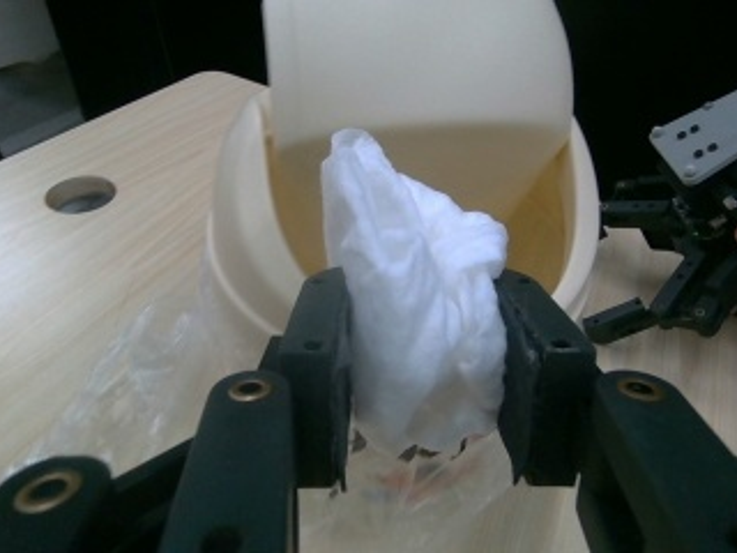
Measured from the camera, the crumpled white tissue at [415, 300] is 8.6 centimeters away.
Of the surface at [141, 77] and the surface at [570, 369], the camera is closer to the surface at [570, 369].
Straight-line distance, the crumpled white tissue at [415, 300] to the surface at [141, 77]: 137.4 centimeters.
